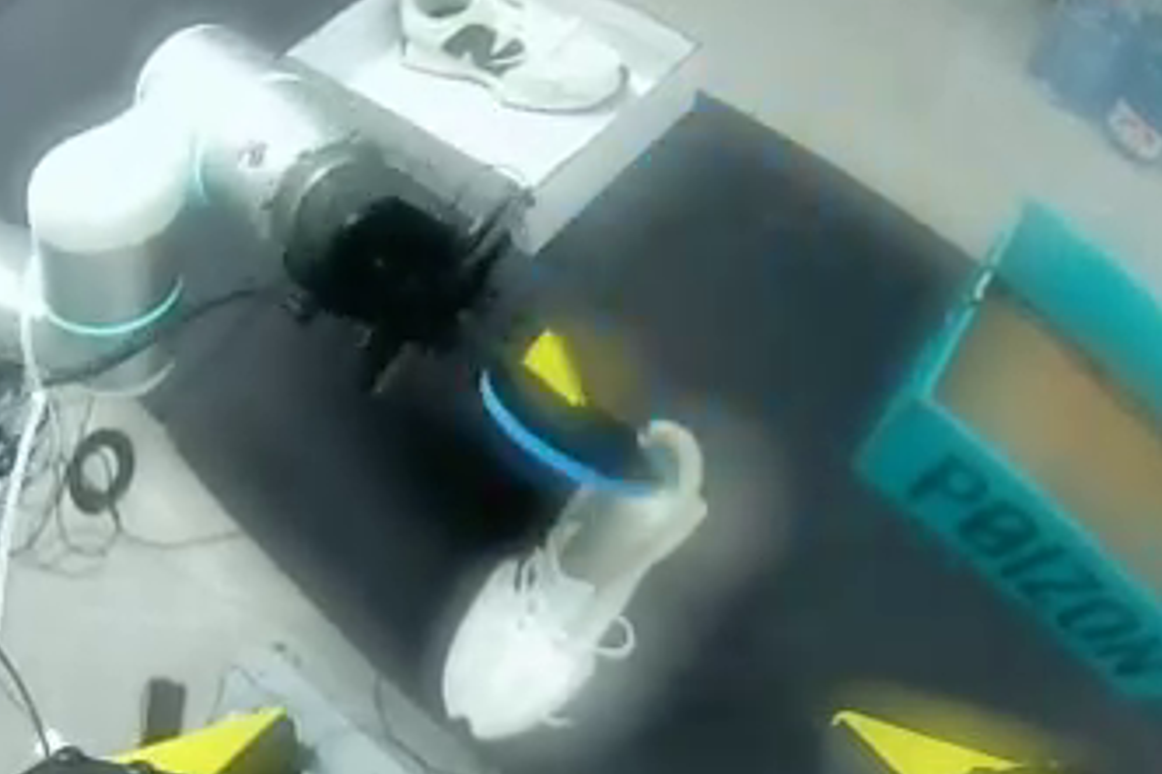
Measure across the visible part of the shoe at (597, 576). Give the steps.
Real size ~ 27.1 cm
Edges: (452, 715), (703, 476)
Size in the image = sqrt((703 - 452)**2 + (715 - 476)**2) = 347 px
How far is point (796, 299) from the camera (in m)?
0.707
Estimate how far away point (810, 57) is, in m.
1.900
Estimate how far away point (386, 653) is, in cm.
60.3
